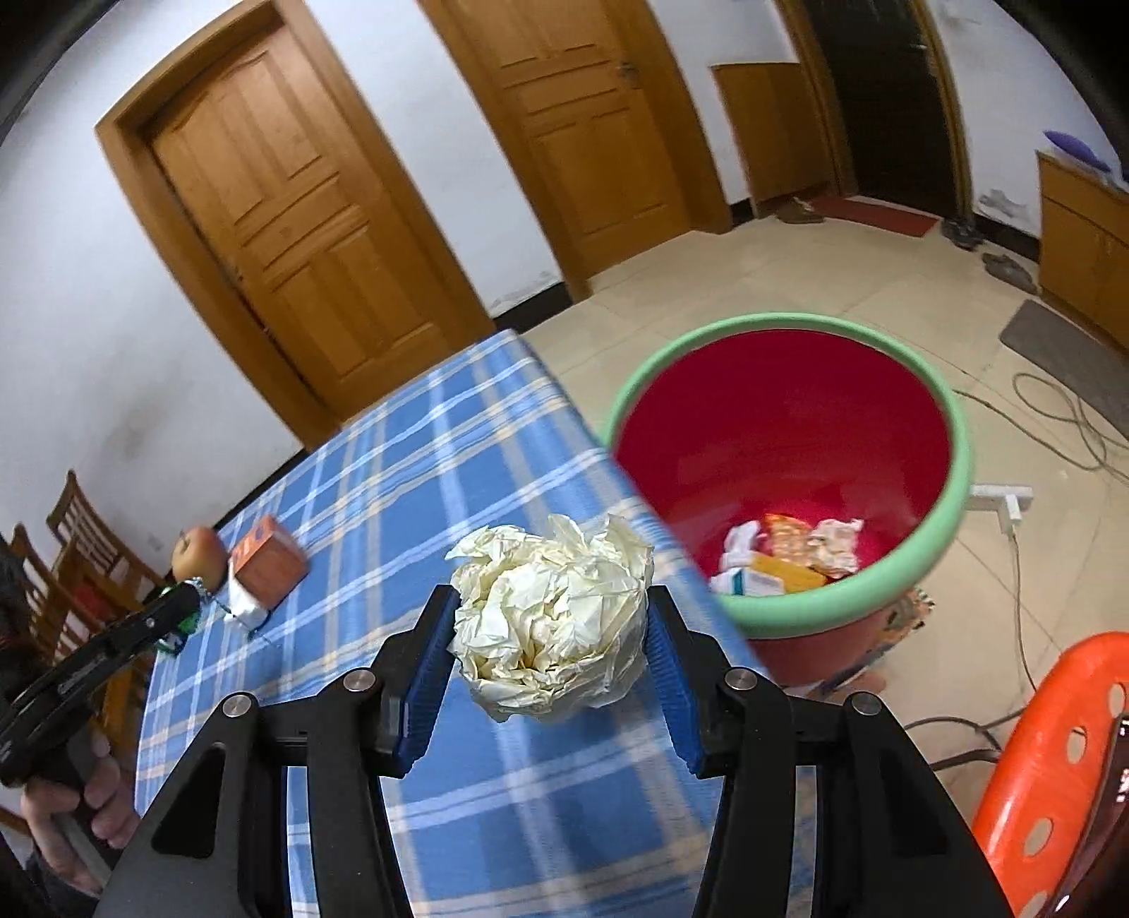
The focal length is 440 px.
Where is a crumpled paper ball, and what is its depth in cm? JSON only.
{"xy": [553, 619], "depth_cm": 10.3}
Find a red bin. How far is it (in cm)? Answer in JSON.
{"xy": [789, 601], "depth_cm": 16.1}
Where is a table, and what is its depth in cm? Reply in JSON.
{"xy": [564, 811], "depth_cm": 12.5}
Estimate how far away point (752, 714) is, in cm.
6.3
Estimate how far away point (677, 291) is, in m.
1.53
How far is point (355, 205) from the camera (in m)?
1.39
